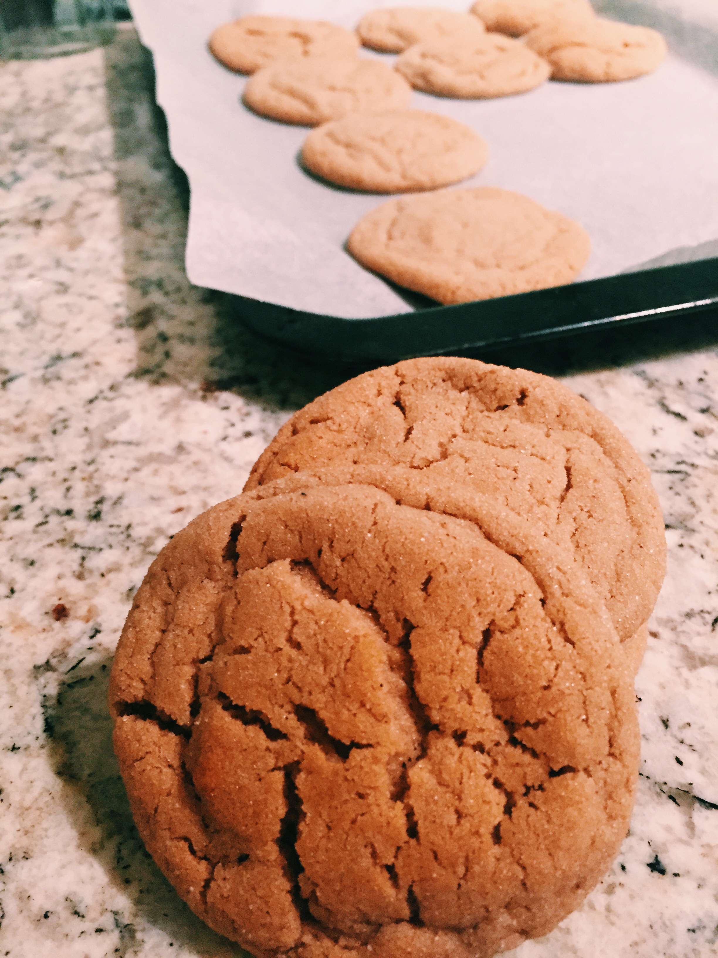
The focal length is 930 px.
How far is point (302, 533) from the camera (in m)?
0.148
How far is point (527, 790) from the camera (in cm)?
13.7
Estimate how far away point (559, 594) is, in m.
0.141
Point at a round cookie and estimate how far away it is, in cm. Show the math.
Position in the image: (495, 464)
Edges: (320, 398), (662, 530)
Size in pixels = sqrt((662 - 320)**2 + (530 - 398)**2) = 367 px
True size ~ 6.8 cm
Distance from the camera = focal length * true size / size in pixels = 930 * 6.8 / 367 = 17.2 cm
